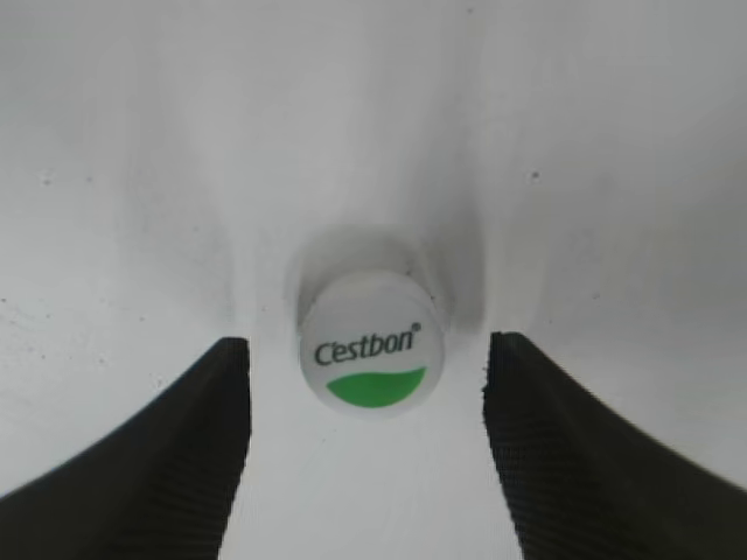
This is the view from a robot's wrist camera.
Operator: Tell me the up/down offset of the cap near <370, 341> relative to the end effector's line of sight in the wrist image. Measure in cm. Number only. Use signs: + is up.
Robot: +1.0
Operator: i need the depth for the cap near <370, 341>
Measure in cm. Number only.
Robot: 11.6
